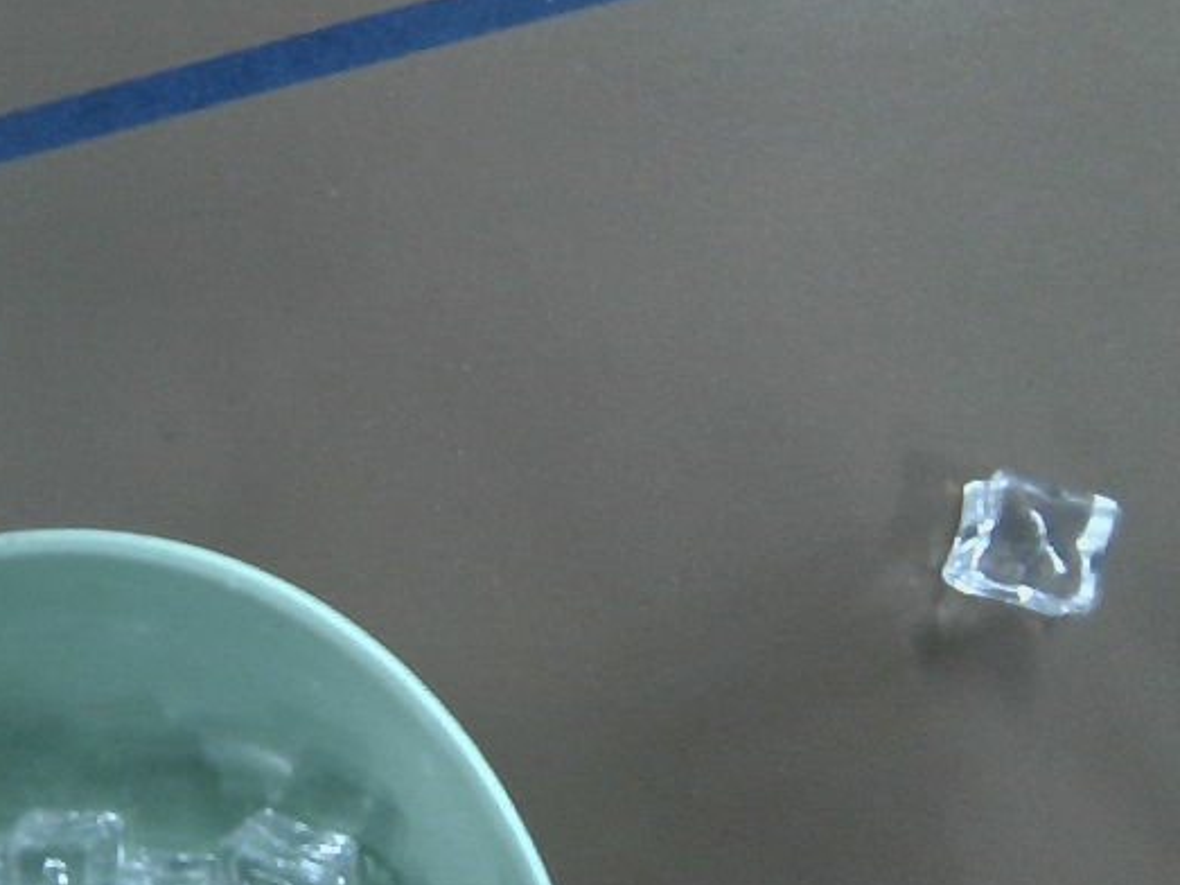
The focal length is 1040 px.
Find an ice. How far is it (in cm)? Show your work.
Position in the image: (1032, 540)
Endpoints: (959, 525), (1103, 562)
Size in the image = √((1103 - 959)² + (562 - 525)²) = 149 px
Physical size ≈ 2.3 cm
Distance = focal length × physical size / size in the image = 1040 × 2.3 / 149 = 16.1 cm
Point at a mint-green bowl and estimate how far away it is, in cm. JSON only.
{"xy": [14, 635], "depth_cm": 17.1}
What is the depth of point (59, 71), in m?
0.210
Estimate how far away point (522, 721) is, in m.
0.181
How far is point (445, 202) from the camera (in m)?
0.195
